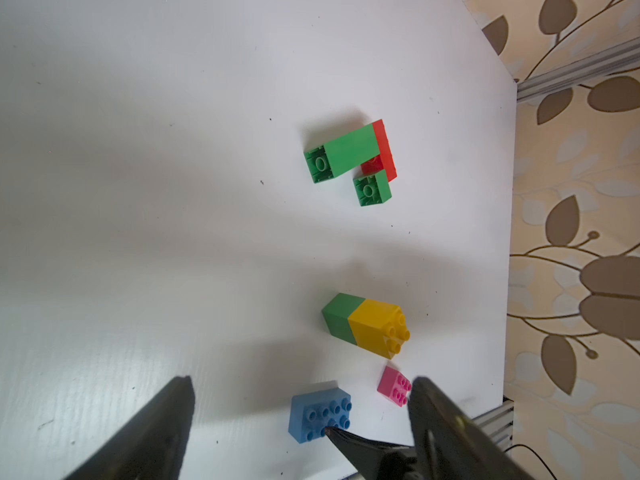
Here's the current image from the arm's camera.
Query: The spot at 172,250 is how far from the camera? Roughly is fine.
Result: 19 centimeters.
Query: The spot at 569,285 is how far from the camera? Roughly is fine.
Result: 61 centimeters.
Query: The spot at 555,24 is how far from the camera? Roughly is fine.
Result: 56 centimeters.
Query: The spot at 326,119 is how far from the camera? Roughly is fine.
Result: 29 centimeters.
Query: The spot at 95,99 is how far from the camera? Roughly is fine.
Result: 16 centimeters.
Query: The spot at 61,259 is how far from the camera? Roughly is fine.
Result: 15 centimeters.
